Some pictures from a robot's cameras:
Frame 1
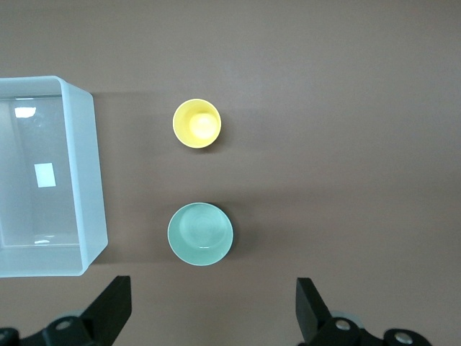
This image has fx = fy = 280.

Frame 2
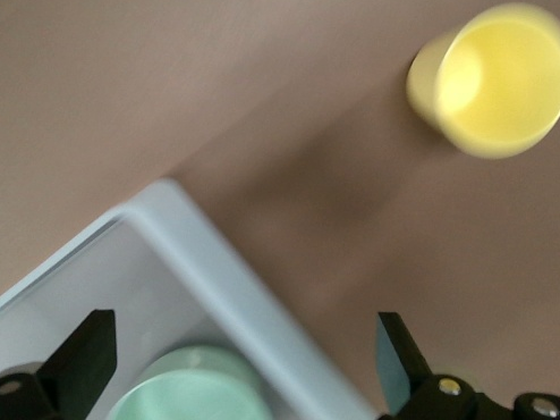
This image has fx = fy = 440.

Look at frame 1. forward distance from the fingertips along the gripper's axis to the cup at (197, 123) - 368mm
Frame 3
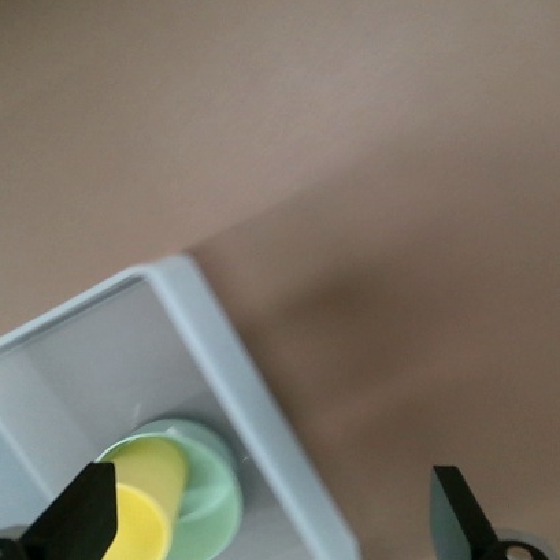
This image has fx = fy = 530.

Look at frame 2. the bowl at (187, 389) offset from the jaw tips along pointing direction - 169mm
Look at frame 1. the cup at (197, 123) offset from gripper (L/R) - Left: 57mm
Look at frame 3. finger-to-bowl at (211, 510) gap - 276mm
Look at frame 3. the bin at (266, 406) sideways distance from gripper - Left: 24mm
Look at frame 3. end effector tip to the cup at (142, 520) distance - 217mm
